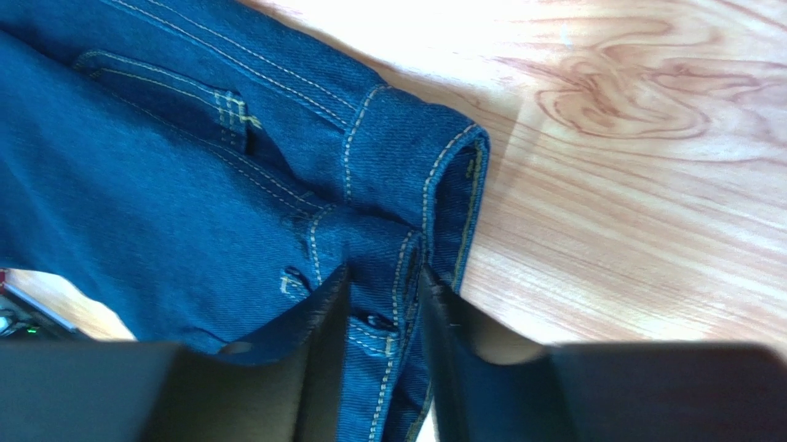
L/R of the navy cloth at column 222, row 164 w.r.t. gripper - left
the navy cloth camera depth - 17 cm
